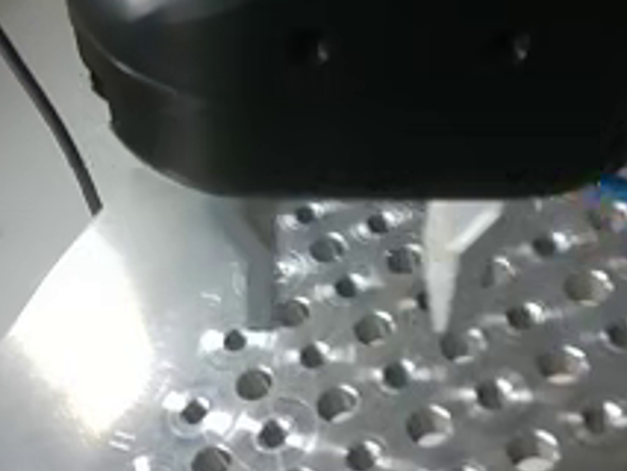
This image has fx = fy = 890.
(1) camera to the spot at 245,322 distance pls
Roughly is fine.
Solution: about 0.21 m
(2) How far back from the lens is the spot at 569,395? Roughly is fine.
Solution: about 0.17 m
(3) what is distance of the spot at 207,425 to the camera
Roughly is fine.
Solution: about 0.19 m
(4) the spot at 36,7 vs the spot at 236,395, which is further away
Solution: the spot at 36,7
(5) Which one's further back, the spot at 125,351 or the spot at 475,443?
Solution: the spot at 125,351
